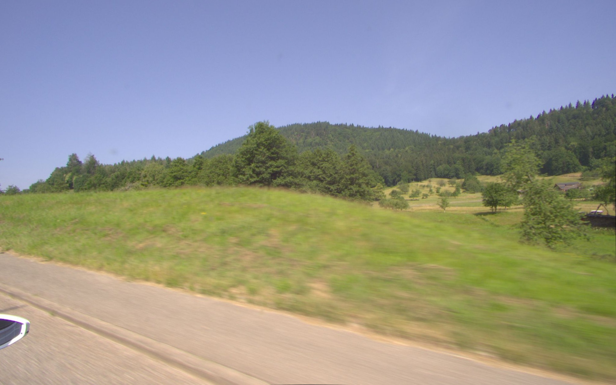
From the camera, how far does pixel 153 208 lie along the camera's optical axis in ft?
32.7

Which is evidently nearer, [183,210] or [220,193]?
[183,210]

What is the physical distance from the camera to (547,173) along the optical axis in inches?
1388

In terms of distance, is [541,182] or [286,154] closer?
[541,182]

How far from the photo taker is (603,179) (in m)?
56.8

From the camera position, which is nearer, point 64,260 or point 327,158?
point 64,260

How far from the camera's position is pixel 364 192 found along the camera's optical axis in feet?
187

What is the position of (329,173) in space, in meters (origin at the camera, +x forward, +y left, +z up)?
(63.21, -4.19, 4.90)

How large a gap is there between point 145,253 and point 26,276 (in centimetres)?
206

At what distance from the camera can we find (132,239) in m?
7.63

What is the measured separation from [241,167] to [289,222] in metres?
45.2

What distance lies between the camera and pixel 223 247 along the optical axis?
604cm

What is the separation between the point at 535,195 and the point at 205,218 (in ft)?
135

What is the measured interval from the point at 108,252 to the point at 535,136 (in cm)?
4136

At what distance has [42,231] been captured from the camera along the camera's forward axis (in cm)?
987

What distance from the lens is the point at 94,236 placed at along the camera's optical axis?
8.25 meters

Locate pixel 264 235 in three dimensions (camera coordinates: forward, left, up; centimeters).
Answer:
(659, 92, -74)

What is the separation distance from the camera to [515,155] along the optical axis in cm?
3552

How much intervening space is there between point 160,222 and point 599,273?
9288mm

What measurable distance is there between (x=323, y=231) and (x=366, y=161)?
54.0 m

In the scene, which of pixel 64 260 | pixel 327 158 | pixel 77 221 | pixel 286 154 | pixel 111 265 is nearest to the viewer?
pixel 111 265

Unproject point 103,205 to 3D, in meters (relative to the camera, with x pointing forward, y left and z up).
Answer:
(11.59, 7.53, -0.24)

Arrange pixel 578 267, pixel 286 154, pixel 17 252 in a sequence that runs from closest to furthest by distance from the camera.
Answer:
1. pixel 578 267
2. pixel 17 252
3. pixel 286 154
